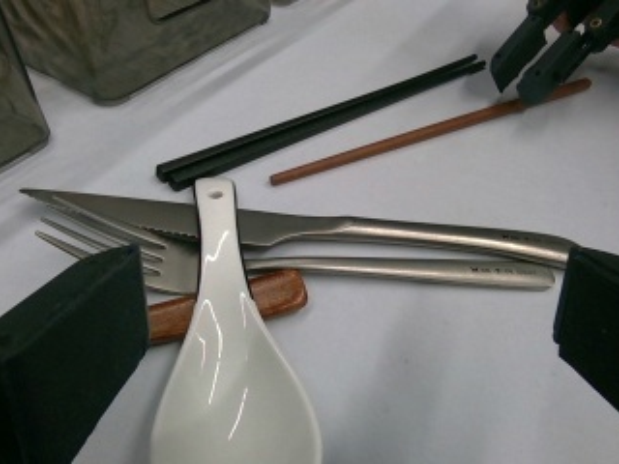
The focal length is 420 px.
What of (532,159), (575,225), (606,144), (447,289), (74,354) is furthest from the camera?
(606,144)

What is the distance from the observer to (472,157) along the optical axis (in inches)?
8.88

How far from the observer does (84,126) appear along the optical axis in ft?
0.662

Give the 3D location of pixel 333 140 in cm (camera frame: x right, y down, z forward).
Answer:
(1.3, -4.8, 22.0)

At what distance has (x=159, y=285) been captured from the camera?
14.7 centimetres

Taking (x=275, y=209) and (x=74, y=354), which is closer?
(x=74, y=354)

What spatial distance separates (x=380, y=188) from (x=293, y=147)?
0.048 meters

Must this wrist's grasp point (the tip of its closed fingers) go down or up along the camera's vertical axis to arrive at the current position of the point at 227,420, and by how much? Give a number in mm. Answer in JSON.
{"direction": "down", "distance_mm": 42}

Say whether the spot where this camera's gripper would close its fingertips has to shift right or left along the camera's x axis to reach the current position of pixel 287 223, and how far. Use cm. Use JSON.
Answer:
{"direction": "left", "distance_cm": 2.0}

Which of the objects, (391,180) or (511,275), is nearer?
(511,275)

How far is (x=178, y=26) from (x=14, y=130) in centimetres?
9.9

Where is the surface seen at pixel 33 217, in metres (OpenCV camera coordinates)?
(-0.108, -0.006, 0.164)

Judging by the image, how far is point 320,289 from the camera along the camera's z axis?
15.8 centimetres

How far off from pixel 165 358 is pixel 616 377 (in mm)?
118

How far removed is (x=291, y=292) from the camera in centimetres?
14.8

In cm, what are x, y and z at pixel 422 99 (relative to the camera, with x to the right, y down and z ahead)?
(7.0, -8.2, 25.8)

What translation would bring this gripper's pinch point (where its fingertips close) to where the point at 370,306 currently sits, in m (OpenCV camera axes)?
(0.012, 0.020, 0.043)

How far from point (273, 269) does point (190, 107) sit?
0.115 meters

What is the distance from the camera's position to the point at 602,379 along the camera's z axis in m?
0.071

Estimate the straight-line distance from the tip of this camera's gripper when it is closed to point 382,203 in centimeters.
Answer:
8.6

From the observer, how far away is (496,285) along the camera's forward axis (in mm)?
168

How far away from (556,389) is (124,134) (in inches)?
8.25

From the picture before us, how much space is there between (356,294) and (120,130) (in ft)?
0.454

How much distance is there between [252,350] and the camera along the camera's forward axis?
0.421 feet

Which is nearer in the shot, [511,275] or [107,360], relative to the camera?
[107,360]

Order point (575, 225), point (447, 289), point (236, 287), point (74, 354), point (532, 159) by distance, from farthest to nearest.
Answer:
point (532, 159)
point (575, 225)
point (447, 289)
point (236, 287)
point (74, 354)

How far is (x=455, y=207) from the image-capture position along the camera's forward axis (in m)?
0.198
